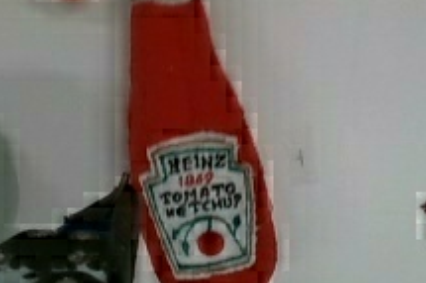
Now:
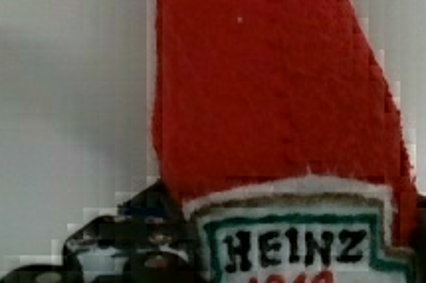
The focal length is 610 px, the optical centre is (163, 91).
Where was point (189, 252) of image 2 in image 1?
on the gripper
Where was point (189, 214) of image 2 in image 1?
on the gripper
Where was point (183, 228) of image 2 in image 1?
on the gripper
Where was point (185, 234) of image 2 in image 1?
on the gripper
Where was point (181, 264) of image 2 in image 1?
on the gripper
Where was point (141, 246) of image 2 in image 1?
on the gripper
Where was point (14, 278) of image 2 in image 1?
on the gripper
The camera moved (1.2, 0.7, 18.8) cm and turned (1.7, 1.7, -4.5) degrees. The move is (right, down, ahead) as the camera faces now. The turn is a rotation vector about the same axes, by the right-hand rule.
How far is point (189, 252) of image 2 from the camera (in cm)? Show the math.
In image 1: it moves with the camera, so can't triangulate
Depth ≈ 11.9 cm
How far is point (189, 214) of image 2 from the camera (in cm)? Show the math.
In image 1: it moves with the camera, so can't triangulate
Depth ≈ 13.1 cm
